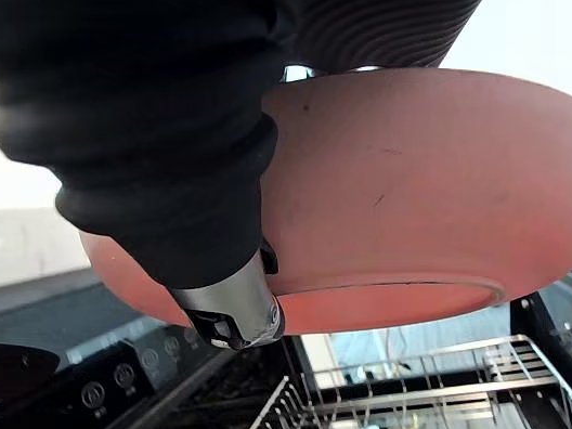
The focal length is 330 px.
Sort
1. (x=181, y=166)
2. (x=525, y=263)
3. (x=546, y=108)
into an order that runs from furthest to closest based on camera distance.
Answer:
(x=525, y=263) > (x=546, y=108) > (x=181, y=166)

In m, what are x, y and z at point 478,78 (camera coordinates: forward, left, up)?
(0.080, -0.046, 0.032)

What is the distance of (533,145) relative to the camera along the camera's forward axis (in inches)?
3.16

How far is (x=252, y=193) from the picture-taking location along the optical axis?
0.226ft

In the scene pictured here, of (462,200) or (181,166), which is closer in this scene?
(181,166)

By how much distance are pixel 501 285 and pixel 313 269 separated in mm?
68

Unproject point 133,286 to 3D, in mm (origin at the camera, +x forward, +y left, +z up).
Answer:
(130, 61, -29)

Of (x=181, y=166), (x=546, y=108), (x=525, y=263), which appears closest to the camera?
(x=181, y=166)

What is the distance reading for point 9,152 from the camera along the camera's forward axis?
0.150 ft

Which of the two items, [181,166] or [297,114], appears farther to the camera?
[297,114]

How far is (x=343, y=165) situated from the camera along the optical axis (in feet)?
0.280

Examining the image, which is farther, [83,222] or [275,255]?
[275,255]

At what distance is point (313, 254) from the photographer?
91mm

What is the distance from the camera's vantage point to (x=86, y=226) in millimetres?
65

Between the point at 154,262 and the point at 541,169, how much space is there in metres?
0.097

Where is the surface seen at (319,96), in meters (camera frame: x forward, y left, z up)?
(0.083, -0.008, 0.029)

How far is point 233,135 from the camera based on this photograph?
59 millimetres

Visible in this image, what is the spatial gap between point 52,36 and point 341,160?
0.205ft

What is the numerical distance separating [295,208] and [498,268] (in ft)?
0.224

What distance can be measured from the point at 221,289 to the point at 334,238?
0.033 meters

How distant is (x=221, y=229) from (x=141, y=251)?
0.018 m

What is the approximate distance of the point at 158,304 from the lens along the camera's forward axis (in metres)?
0.139

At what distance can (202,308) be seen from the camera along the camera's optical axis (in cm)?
8.3
